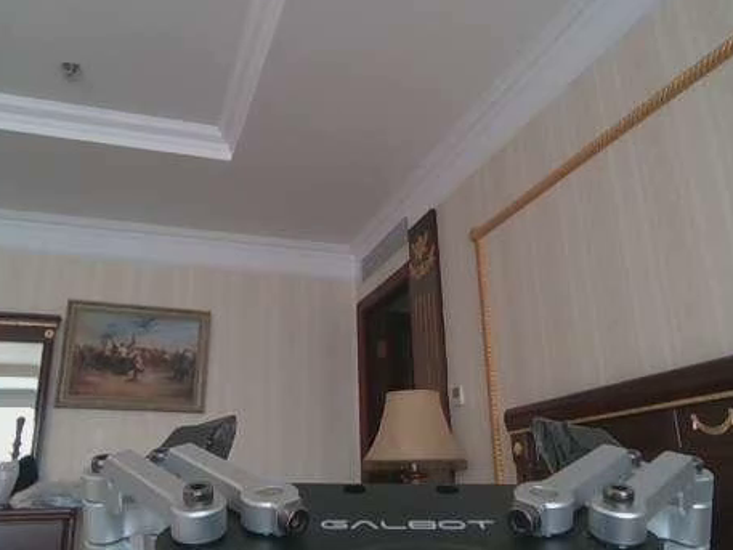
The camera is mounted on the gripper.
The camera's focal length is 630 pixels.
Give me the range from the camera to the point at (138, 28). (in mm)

The camera is 2388 millimeters from the point at (138, 28).

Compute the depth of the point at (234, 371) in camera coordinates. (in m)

Close to 3.786 meters.

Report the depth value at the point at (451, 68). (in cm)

Roughly 252.6 centimeters from the viewpoint.

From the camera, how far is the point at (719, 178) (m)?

1.623 meters from the camera.

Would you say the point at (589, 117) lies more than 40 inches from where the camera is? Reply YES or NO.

YES

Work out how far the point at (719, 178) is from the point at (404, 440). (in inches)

Estimated: 58.5 inches.

